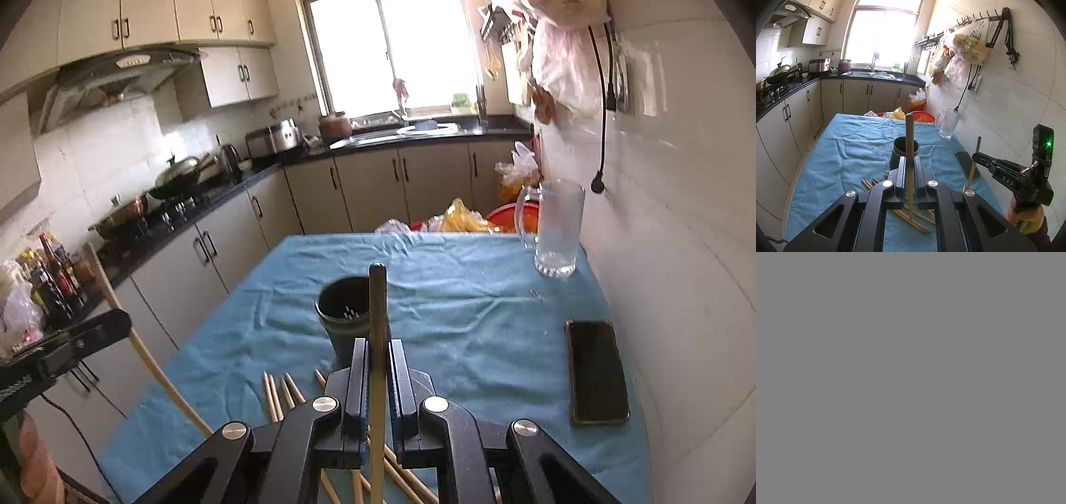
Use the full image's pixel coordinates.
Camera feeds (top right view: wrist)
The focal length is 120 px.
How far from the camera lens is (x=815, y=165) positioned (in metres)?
0.290

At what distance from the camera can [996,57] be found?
0.453 m

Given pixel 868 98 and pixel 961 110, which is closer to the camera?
pixel 961 110

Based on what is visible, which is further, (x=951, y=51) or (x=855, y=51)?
(x=855, y=51)

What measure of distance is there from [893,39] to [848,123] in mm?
1806

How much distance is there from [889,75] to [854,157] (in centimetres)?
149.5

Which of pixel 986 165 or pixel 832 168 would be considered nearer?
pixel 986 165

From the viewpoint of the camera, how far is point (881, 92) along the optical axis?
1.452m

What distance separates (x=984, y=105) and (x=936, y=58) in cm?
75.2

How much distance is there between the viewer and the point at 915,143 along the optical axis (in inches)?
14.72

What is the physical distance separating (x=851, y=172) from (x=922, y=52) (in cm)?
180.4

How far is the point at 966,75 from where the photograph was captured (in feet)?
2.296

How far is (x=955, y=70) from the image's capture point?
2.351 ft

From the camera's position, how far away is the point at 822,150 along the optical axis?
0.353 meters

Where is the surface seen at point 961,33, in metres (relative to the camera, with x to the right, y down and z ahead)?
(0.288, -0.540, 0.465)

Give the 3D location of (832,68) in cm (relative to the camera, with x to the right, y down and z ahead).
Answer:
(-125.4, -97.9, 144.0)

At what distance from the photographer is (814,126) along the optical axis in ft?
3.937

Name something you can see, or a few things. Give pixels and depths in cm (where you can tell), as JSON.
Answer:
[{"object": "black phone", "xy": [966, 164], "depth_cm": 47.5}, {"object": "wrinkled blue cloth", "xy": [853, 139], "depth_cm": 45.2}, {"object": "light wooden chopstick", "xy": [909, 139], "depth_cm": 10.4}, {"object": "glass mug", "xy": [947, 124]}, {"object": "dark round holder cup", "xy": [900, 147]}]
